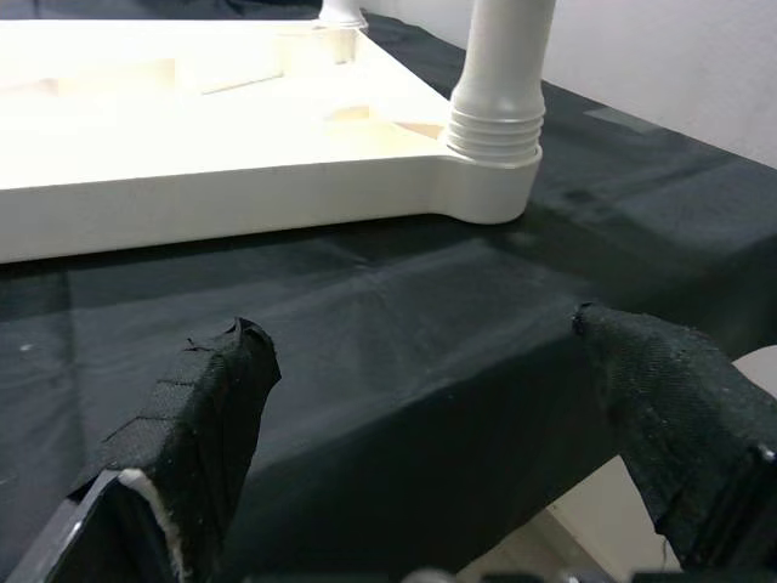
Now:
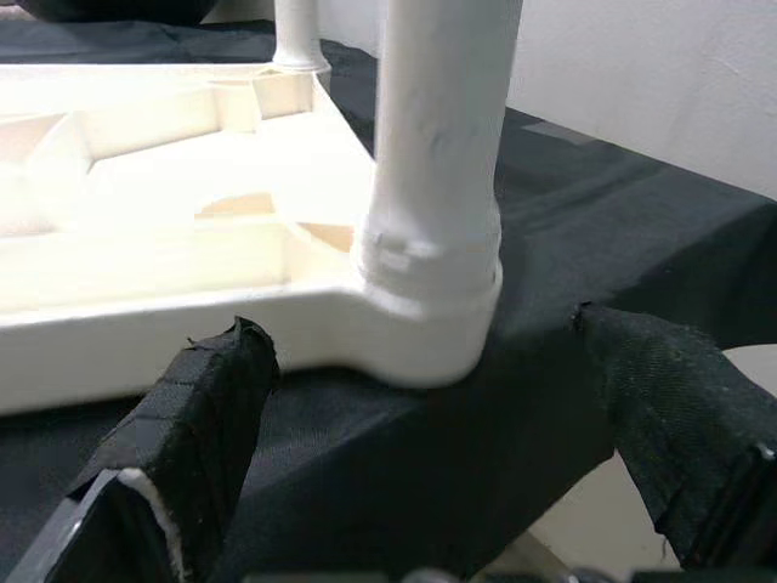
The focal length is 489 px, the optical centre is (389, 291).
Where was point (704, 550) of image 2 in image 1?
on the gripper
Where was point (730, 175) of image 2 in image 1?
out of view
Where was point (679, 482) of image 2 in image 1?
on the gripper
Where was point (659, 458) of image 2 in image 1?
on the gripper
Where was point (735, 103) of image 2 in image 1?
out of view
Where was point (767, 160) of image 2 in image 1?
out of view
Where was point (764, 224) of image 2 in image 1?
out of view
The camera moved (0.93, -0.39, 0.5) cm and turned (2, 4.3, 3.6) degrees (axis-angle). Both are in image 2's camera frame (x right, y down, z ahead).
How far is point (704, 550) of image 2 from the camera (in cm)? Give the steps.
In image 1: it moves with the camera, so can't triangulate
Depth ≈ 6.6 cm
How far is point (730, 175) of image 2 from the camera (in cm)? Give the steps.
In image 1: out of view, so can't triangulate
Depth ≈ 42.2 cm
